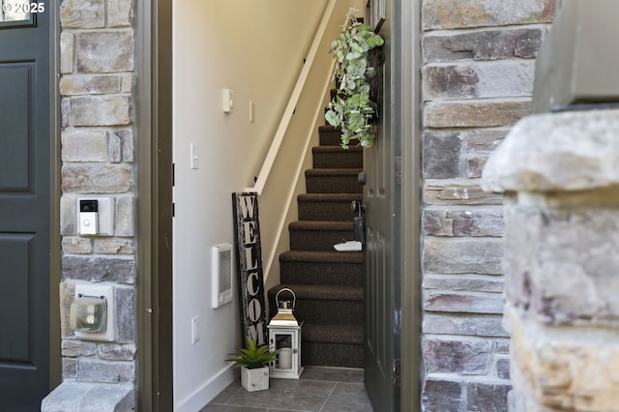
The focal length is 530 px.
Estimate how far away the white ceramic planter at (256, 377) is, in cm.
289.1
